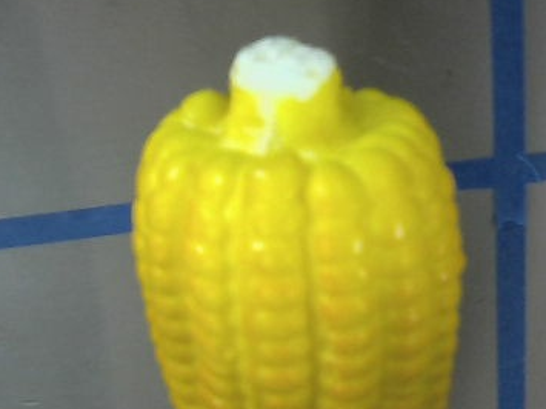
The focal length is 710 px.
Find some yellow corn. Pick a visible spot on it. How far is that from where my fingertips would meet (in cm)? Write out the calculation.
Where the fingertips would meet: pixel (296, 408), depth ≈ 16.0 cm
Yellow corn: pixel (299, 245), depth ≈ 10.3 cm
Forward = object depth - fingertip depth = 10.3 - 16.0 = -5.7 cm
Right of the fingertips ≈ -0.4 cm
Down from the fingertips ≈ -4.4 cm
Distance = √(forward² + right² + down²) = √((-5.7)² + (-0.4)² + (-4.4)²) = 7.2 cm
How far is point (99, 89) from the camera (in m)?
0.211
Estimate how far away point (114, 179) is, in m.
0.219
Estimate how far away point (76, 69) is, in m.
0.208
